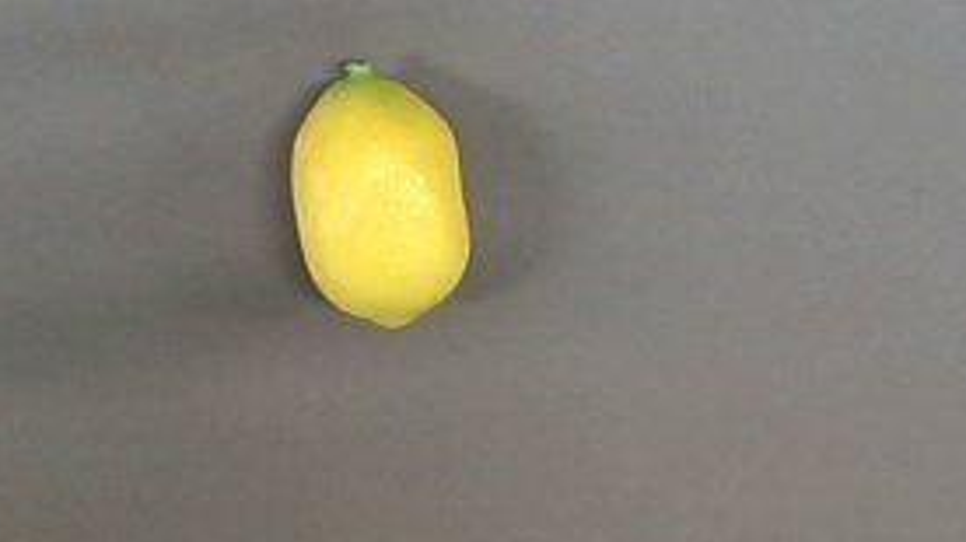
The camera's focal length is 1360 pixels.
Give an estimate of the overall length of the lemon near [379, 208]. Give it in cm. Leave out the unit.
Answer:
9.4
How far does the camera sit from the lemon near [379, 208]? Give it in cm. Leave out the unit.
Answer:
45.8
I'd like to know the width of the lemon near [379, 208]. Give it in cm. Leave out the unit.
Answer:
5.8
